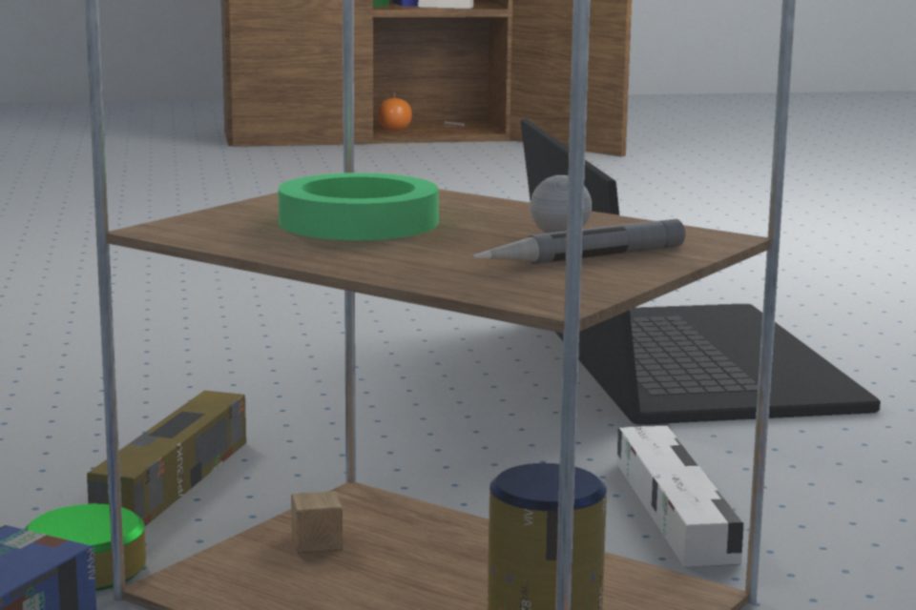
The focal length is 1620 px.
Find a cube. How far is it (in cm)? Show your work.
Position in the image: (317, 521)
Edge pixels: (315, 493), (319, 551)
Apparent span = √((319 − 315)² + (551 − 493)²) = 58 px
Physical span ≈ 4.3 cm
Distance = focal length × physical span ÷ apparent span = 1620 × 4.3 ÷ 58 = 120.1 cm
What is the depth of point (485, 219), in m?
1.100
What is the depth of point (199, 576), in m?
1.136
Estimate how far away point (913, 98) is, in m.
3.624
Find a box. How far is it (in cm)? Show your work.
Position in the image: (175, 454)
Edge pixels: (159, 422), (204, 476)
Apparent span = √((204 − 159)² + (476 − 422)²) = 70 px
Physical span ≈ 5.8 cm
Distance = focal length × physical span ÷ apparent span = 1620 × 5.8 ÷ 70 = 134.2 cm
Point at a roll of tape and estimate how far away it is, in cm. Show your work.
Position in the image: (358, 213)
Edge pixels: (279, 206), (437, 206)
Apparent span = 437 − 279 = 158 px
Physical span ≈ 10.4 cm
Distance = focal length × physical span ÷ apparent span = 1620 × 10.4 ÷ 158 = 106.6 cm
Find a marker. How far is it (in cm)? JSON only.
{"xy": [593, 242], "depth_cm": 98.7}
